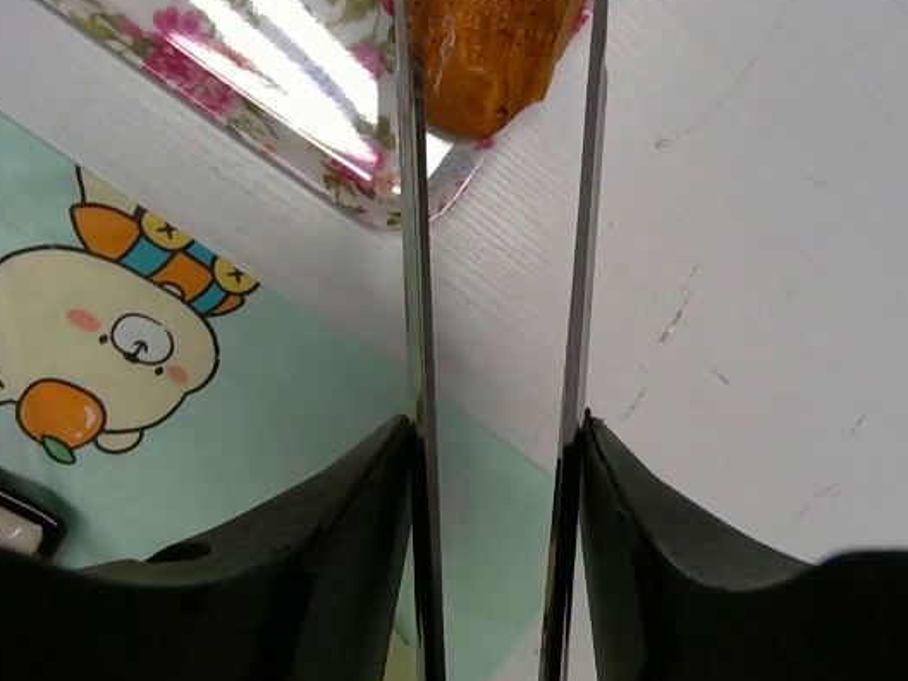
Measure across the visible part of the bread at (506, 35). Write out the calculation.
Physical span ≈ 4.8 cm
Opposite edges: (411, 35), (570, 35)
Span in the image = 570 − 411 = 159 px
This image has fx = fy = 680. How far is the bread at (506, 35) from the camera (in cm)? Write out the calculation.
Distance from the camera = focal length × physical span ÷ span in the image = 680 × 4.8 ÷ 159 = 20.5 cm
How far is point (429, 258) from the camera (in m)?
0.240
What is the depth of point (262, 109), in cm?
21.4
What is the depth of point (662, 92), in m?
0.247
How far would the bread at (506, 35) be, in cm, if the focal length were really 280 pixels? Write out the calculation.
Distance from the camera = focal length × physical span ÷ span in the image = 280 × 4.8 ÷ 159 = 8.5 cm
